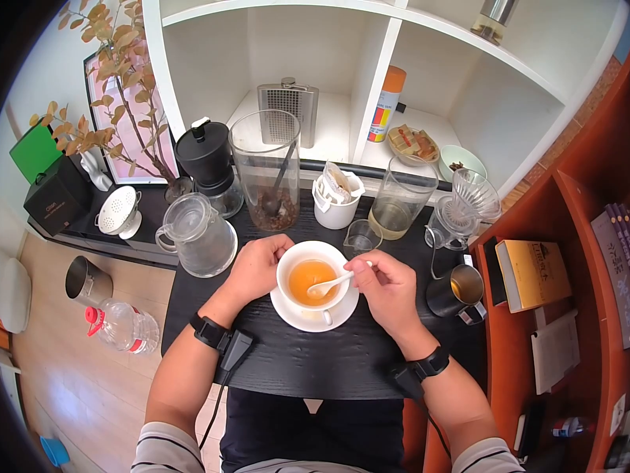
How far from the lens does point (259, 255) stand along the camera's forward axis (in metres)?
0.355

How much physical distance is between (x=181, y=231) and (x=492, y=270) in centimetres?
68.2

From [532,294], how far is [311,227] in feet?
1.752

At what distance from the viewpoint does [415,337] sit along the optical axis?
0.942ft

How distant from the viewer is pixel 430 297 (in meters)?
0.391

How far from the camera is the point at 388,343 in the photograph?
1.179 ft

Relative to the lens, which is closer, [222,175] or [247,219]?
[222,175]

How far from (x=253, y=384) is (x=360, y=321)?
0.206m

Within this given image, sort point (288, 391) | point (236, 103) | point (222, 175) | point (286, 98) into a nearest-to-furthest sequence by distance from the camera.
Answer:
1. point (288, 391)
2. point (222, 175)
3. point (286, 98)
4. point (236, 103)

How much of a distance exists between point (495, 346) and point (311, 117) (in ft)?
2.204

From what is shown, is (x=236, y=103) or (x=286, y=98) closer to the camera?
(x=286, y=98)

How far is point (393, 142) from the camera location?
50.5 cm

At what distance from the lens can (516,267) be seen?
0.412 m

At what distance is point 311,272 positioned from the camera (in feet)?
1.176

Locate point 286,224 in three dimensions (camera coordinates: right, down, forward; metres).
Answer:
(-0.053, -0.023, 0.453)

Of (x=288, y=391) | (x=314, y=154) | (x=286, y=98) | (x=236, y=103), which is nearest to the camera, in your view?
(x=288, y=391)

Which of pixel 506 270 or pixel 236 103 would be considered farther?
pixel 236 103

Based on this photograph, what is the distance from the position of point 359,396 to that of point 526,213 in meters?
0.557

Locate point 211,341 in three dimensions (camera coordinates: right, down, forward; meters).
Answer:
(-0.152, 0.146, 0.300)

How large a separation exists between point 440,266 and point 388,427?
0.359m

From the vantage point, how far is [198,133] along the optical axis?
0.312 meters

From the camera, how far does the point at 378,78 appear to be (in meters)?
0.290

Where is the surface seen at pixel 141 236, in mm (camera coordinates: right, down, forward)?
(-768, -7, 865)
